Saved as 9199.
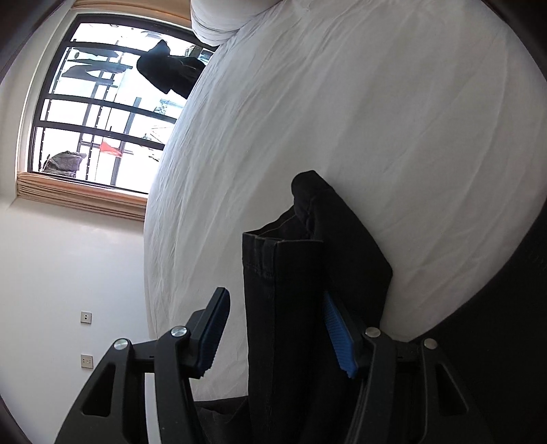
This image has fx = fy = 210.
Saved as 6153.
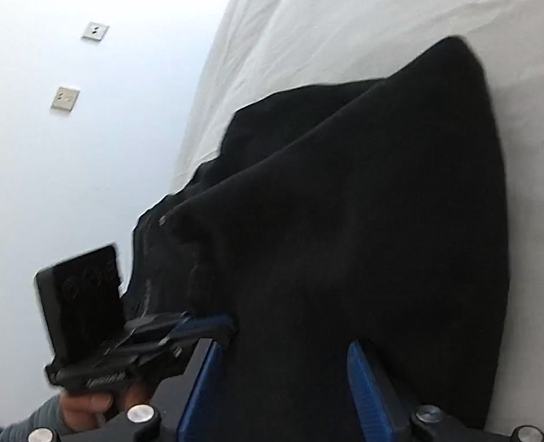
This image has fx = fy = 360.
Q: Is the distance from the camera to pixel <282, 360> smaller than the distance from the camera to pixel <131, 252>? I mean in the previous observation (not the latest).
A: yes
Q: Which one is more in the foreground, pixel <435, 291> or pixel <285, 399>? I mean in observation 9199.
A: That would be pixel <435, 291>.
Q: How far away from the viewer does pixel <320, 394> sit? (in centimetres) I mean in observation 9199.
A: The depth is 10.1 cm.
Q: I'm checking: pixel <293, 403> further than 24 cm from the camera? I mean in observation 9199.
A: no
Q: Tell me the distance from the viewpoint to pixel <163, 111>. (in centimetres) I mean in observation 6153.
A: I'd estimate 128.9 cm.
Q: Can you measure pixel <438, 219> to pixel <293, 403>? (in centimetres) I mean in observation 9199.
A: Around 13.8 cm, point to point.
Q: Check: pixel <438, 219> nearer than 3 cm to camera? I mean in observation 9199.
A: no
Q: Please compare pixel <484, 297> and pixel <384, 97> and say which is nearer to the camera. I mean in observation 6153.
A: I'd say pixel <484, 297>.
